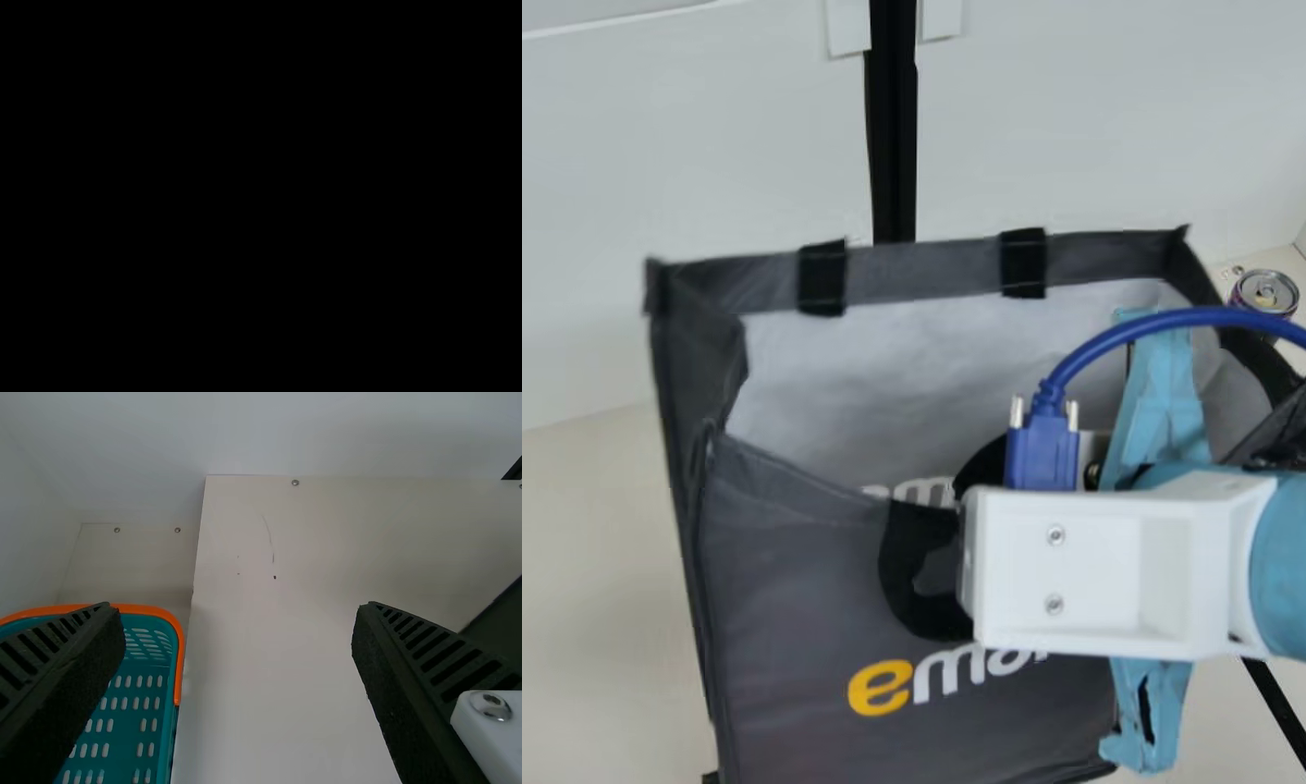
Camera-to-teal basket at 178,653 range? -> It's 39.4 cm away.
camera to the point at 291,712 distance pls -> Depth: 40.8 cm.
Depth estimate for the point at 200,631, please. -> 45.9 cm from the camera.
Tell me which of the point at 152,498 and the point at 122,441 is more distant from the lens. -> The point at 152,498, I'd say.
Depth of the point at 194,618 from the viewer? -> That's 46.8 cm.
Find the distance between the teal basket at 178,653 and the point at 410,579. -> ~36.7 cm
Compute the depth of the point at 410,579 in camera coordinates. -> About 50.2 cm.
camera to the point at 453,446 distance pls -> The camera is 55.0 cm from the point at 453,446.
